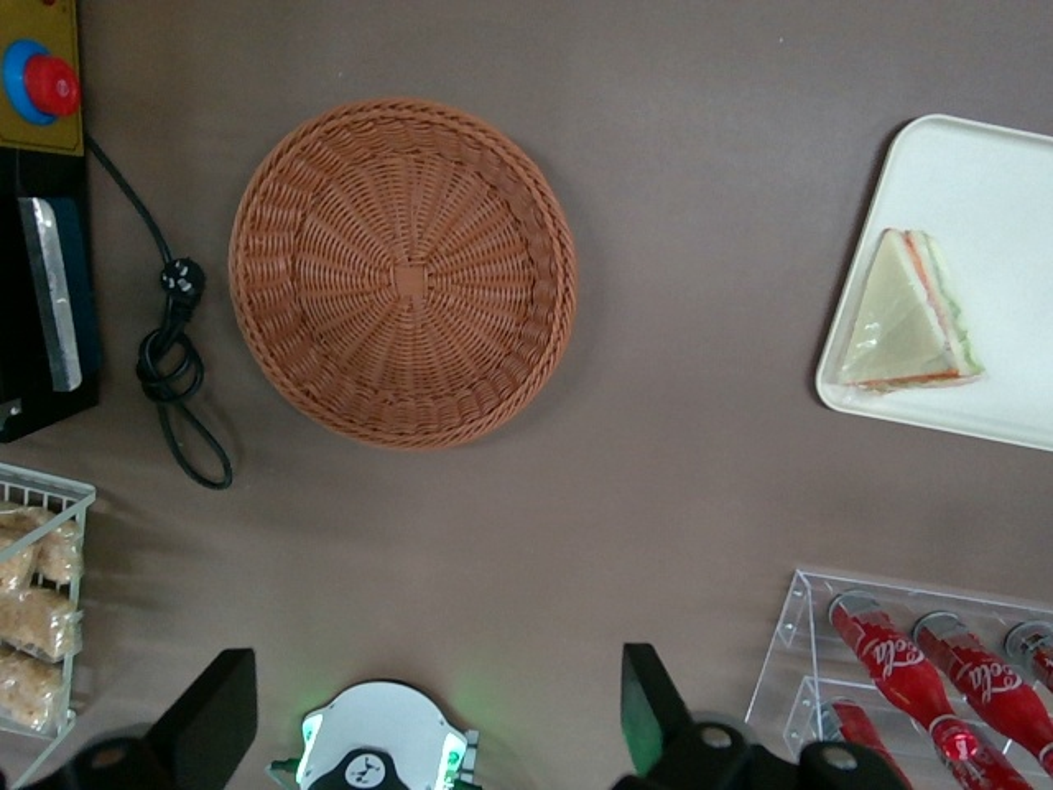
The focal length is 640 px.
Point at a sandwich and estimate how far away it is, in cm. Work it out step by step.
Pixel: (909, 341)
Endpoints: (861, 301), (966, 333)
Size in pixels = √((966 - 861)² + (333 - 301)²) = 110 px
Physical size ≈ 9.9 cm
Depth = focal length × physical size / size in pixels = 640 × 9.9 / 110 = 57.6 cm
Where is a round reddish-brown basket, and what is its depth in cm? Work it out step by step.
Pixel: (403, 267)
Endpoints: (403, 99), (403, 446)
Size in pixels = 446 - 99 = 347 px
Physical size ≈ 28.8 cm
Depth = focal length × physical size / size in pixels = 640 × 28.8 / 347 = 53.1 cm
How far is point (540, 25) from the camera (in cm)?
52.6
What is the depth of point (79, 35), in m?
0.54
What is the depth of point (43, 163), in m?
0.51
